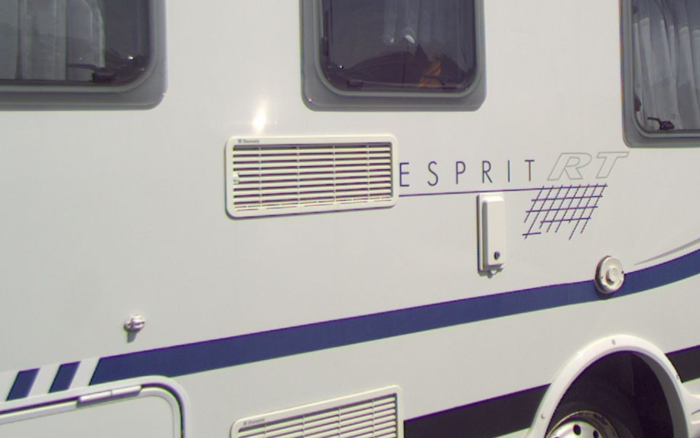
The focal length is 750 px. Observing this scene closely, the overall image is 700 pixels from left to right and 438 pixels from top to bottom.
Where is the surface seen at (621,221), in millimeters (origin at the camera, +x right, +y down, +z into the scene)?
(907, 9, 2463)

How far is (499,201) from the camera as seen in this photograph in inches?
86.7

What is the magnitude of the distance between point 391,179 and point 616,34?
981mm

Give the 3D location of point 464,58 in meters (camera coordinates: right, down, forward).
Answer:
(0.33, -0.44, 2.13)

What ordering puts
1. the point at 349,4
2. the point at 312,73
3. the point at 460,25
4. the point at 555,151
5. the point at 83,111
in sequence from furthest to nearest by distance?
the point at 349,4, the point at 555,151, the point at 460,25, the point at 312,73, the point at 83,111

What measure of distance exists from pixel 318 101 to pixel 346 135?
0.40 feet

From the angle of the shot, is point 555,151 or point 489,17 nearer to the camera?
point 489,17

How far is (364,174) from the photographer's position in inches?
79.0

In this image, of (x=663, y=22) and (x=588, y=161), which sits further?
(x=663, y=22)

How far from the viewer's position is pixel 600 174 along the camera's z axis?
2.39m

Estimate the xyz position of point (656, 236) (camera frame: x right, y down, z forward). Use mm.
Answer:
(1052, 61, 2526)

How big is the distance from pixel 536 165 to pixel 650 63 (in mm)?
756

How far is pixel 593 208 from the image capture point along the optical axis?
7.83ft

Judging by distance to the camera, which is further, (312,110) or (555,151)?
(555,151)

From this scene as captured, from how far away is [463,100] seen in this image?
2120 mm

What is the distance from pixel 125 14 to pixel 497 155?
108cm

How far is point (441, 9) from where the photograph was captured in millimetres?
2251

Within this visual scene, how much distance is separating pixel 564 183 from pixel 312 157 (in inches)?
33.7

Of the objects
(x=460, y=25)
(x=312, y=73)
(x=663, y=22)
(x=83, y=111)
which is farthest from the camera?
(x=663, y=22)

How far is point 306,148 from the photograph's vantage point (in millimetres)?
1925

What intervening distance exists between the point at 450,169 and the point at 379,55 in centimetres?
188

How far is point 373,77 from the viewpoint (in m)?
3.86

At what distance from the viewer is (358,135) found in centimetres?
197
